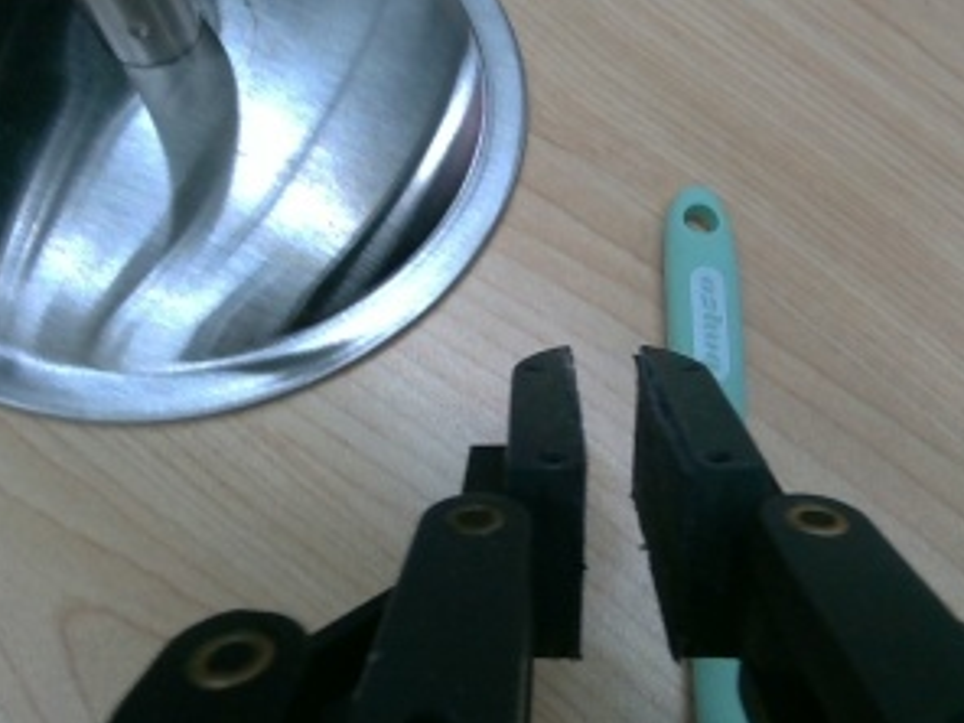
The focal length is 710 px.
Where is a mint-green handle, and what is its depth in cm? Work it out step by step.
Pixel: (698, 242)
Edges: (669, 303), (741, 300)
Apparent span = √((741 - 669)² + (303 - 300)²) = 72 px
Physical span ≈ 1.5 cm
Distance from the camera = focal length · physical span / apparent span = 710 · 1.5 / 72 = 14.8 cm
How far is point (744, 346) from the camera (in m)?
0.14
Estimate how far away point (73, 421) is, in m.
0.13
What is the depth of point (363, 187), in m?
0.15
